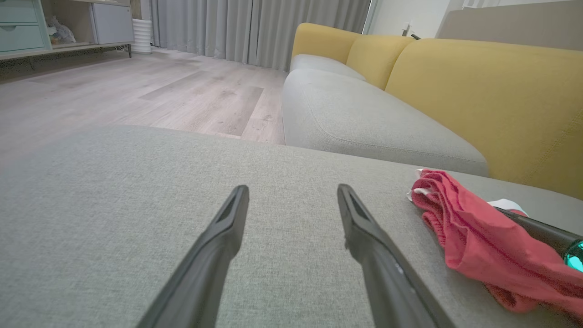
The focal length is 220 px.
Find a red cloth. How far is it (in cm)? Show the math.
Position in the image: (494, 253)
Edge pixels: (478, 279), (517, 224)
Size in the image = sqrt((517 - 478)^2 + (279 - 224)^2) = 67 px
Real size ≈ 5.0 cm
Depth = focal length * real size / size in the image = 220 * 5.0 / 67 = 16.4 cm
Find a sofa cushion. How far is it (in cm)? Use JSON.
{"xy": [347, 119], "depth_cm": 62.6}
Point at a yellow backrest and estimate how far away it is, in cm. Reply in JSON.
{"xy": [498, 90], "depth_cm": 70.0}
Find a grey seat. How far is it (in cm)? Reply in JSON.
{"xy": [112, 198], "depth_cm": 19.9}
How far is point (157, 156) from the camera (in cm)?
27.4
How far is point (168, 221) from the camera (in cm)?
18.6
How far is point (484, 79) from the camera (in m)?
0.762
